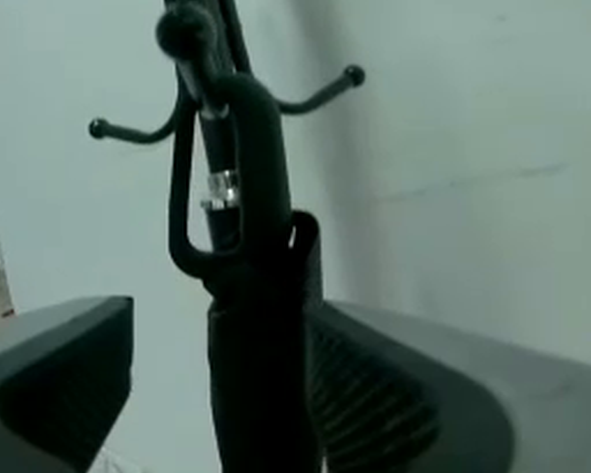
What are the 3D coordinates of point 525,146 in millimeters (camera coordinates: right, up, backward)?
(325, 104, -455)

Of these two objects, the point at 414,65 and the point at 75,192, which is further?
the point at 75,192

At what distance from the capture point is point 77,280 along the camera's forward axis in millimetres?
818

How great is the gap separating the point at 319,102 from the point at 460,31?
309 mm

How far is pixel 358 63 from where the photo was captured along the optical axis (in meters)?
0.487

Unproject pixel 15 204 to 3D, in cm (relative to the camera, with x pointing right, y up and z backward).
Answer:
(-85.0, 4.6, -86.6)

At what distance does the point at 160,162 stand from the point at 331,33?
0.404m

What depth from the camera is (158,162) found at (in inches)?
25.22

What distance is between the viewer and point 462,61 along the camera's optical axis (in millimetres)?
444

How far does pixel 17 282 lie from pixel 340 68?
3.807 feet

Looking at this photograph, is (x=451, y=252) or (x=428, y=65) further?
(x=451, y=252)

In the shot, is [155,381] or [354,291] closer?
[354,291]

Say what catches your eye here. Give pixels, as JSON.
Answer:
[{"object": "umbrella", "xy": [259, 340]}]

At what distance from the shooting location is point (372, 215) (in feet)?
1.794

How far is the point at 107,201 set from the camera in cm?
71.5

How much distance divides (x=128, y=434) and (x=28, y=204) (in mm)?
714

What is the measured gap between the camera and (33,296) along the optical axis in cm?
92.7

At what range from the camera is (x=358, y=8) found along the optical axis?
1.506ft
